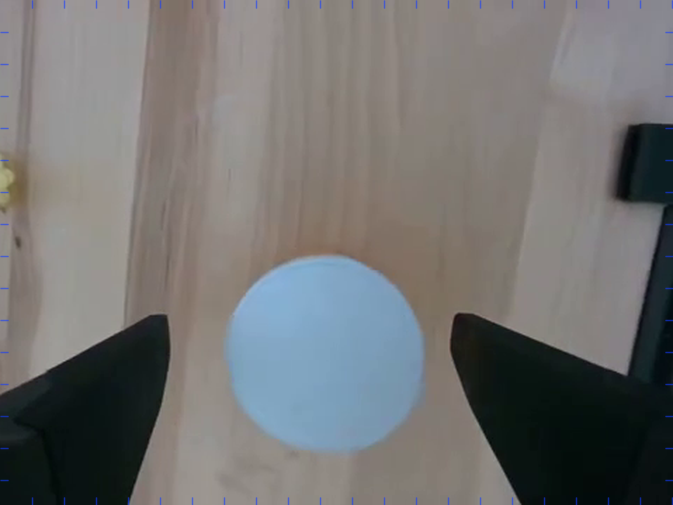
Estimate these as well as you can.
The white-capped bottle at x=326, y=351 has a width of 4.4 cm.
